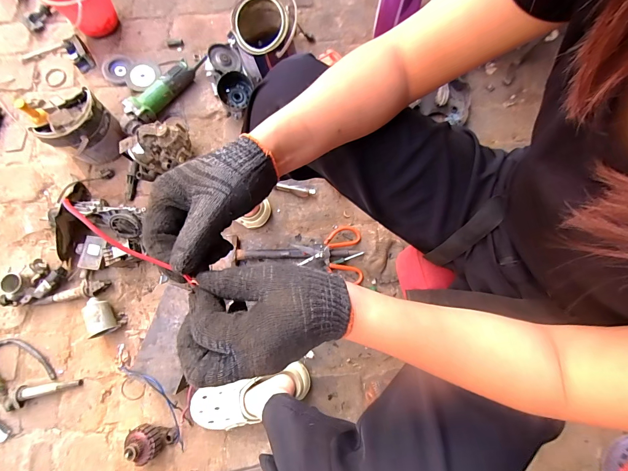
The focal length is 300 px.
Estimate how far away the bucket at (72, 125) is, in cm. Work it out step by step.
Edge pixels: (27, 128), (121, 128)
Actual size ≈ 24.1 cm
Size in the image = 121 - 27 = 94 px
Depth = focal length * actual size / size in the image = 300 * 24.1 / 94 = 76.9 cm
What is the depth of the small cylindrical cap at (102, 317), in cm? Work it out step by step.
Edge pixels: (92, 297), (104, 334)
Actual size ≈ 9.5 cm
Size in the image = sqrt((104 - 92)^2 + (334 - 297)^2) = 39 px
Depth = focal length * actual size / size in the image = 300 * 9.5 / 39 = 73.1 cm
